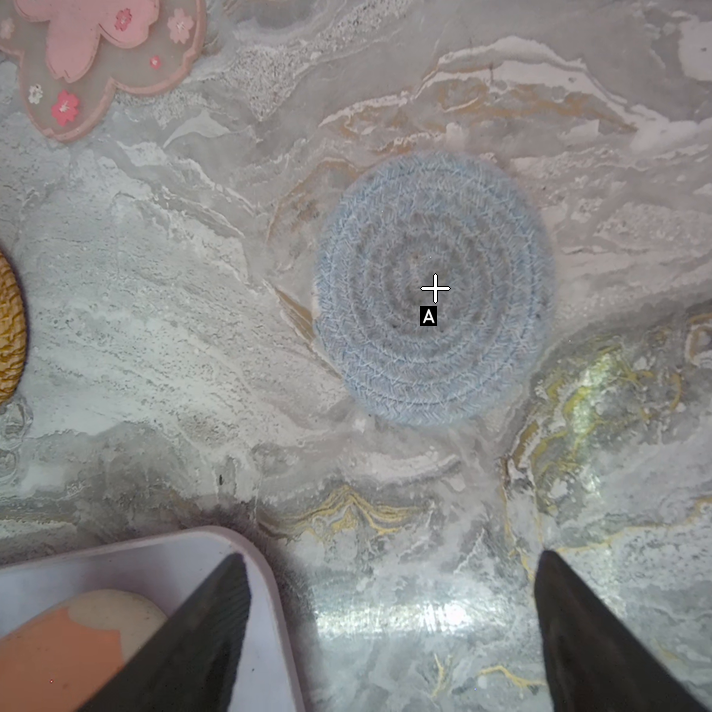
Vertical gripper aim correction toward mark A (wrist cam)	up
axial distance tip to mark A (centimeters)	10.4
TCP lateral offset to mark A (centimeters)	2.0 right
